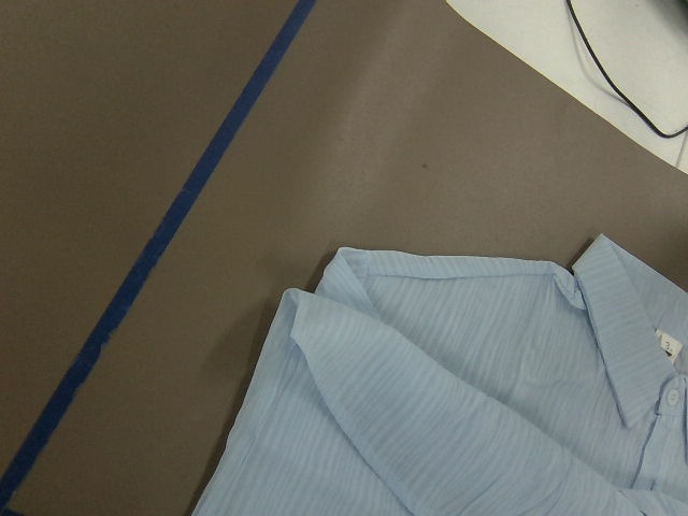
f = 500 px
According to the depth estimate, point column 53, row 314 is 260mm from the camera.
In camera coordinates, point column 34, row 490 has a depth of 247mm.
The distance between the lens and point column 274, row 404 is 286mm.
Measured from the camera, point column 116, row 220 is 276mm away.
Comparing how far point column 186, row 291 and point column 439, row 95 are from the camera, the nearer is point column 186, row 291.
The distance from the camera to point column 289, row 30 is 322mm.
